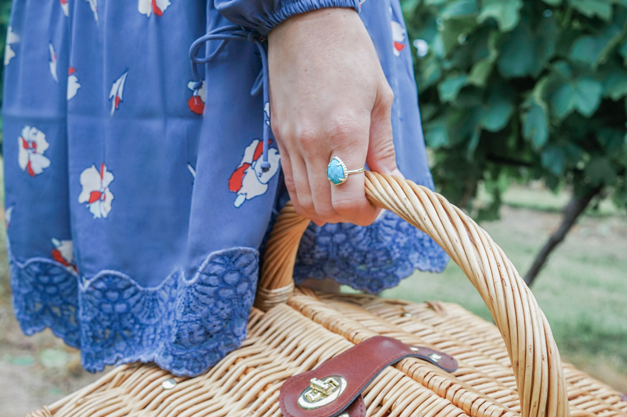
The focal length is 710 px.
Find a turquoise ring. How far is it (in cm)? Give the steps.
Location: (340, 171)
Edge pixels: (327, 170), (365, 170)
Size in the image = 365 - 327 = 38 px
True size: about 2.3 cm
Distance from the camera = focal length * true size / size in the image = 710 * 2.3 / 38 = 43.0 cm
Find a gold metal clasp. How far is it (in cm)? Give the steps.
Location: (322, 392)
Edge pixels: (298, 404), (345, 380)
Size in the image = sqrt((345 - 298)^2 + (404 - 380)^2) = 53 px
True size: about 3.4 cm
Distance from the camera = focal length * true size / size in the image = 710 * 3.4 / 53 = 45.5 cm
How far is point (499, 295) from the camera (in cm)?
39.1
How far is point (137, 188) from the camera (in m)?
0.536
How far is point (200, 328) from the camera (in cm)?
50.4
